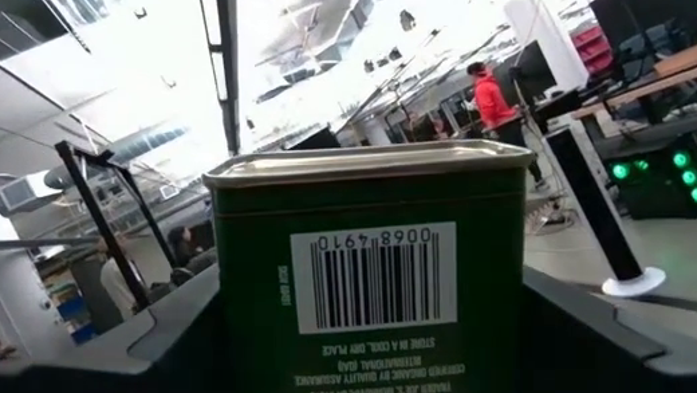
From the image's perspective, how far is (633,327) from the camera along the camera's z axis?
0.067 meters

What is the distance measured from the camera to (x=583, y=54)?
3.853 meters

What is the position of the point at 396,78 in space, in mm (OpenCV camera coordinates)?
(525, -1327, 4934)

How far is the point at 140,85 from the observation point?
389.3cm

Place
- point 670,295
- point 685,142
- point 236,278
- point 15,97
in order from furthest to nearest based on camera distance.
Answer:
1. point 15,97
2. point 685,142
3. point 670,295
4. point 236,278

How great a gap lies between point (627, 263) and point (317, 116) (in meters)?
3.376

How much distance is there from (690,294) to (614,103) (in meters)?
1.828

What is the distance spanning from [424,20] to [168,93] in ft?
9.306

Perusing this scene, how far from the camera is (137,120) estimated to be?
4.450 m

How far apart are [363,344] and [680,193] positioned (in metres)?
3.662

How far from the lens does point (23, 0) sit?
6.098ft

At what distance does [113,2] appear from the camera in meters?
2.179

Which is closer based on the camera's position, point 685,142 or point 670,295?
point 670,295

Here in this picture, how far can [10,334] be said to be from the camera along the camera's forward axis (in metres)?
3.786

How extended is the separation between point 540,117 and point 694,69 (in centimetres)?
133.2

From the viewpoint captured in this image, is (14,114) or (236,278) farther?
(14,114)

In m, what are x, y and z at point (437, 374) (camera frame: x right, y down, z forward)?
(0.014, 0.028, 0.069)

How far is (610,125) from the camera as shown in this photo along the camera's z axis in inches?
148.15

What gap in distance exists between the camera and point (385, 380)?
8.2 centimetres

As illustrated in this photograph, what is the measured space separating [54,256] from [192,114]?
6.930 ft

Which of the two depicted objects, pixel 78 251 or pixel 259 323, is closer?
pixel 259 323

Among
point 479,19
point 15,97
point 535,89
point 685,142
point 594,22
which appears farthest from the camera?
point 479,19

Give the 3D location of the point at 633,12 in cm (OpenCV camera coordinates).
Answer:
(217.6, -140.6, 345.6)
